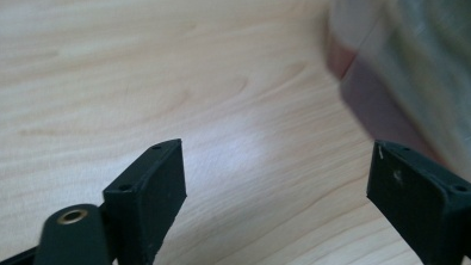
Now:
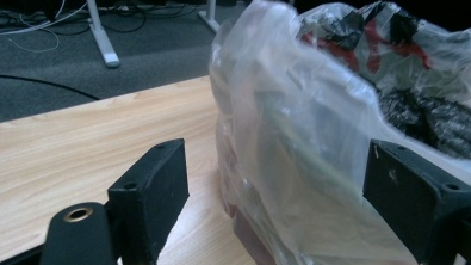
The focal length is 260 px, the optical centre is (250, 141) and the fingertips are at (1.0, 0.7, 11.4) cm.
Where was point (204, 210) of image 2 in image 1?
[293, 65]
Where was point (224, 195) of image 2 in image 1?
[338, 33]
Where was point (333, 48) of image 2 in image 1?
out of view
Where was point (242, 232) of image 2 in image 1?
[358, 98]
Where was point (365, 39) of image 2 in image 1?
out of view
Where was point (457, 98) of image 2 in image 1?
out of view
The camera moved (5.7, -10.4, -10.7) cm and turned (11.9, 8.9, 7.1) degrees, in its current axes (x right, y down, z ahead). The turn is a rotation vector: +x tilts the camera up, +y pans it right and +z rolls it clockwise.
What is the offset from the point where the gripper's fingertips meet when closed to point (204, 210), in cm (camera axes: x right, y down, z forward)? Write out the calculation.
Same point in image 1: (293, 65)
Lens distortion: small
Without the rotation = (293, 65) rotated by (-11.9, -8.9, -7.1) degrees = (245, 119)
Shift in y = 119 − 210 = -91 px
Pixels from centre = 119 − 141 = -22 px
Depth = (focal length × move down − pixels from centre × move ahead) ÷ shift = (260 × (-10.4) − (-22) × (-10.7)) ÷ (-91) = (-2704 − 235.4) ÷ (-91) = -2939.4 ÷ (-91) = 32.3 cm
Right of the camera ≈ -5.8 cm
Down from the camera ≈ 8.7 cm
From the fingertips = (right, down, depth) − fingertips = (-5.8, 8.7, 32.3) − (1.0, 0.7, 11.4) = (-6.8, 8.0, 20.9) cm
Would the fingertips close on that exact spot? no
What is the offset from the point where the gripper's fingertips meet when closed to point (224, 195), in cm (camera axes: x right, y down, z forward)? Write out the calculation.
Same point in image 1: (338, 33)
Lens distortion: small
Without the rotation = (338, 33) rotated by (-11.9, -8.9, -7.1) degrees = (282, 88)
Shift in y = 88 − 195 = -107 px
Pixels from centre = 88 − 141 = -53 px
Depth = (focal length × move down − pixels from centre × move ahead) ÷ shift = (260 × (-10.4) − (-53) × (-10.7)) ÷ (-107) = (-2704 − 567.1) ÷ (-107) = -3271.1 ÷ (-107) = 30.6 cm
Right of the camera = (x − centre x) × depth ÷ focal length = (224 − 250) × 30.6 ÷ 260 = -3.1 cm
Down from the camera = (y − centre y) × depth ÷ focal length = (195 − 141) × 30.6 ÷ 260 = 6.4 cm
From the fingertips = (right, down, depth) − fingertips = (-3.1, 6.4, 30.6) − (1.0, 0.7, 11.4) = (-4.1, 5.7, 19.2) cm
Would the fingertips close on that exact spot? no
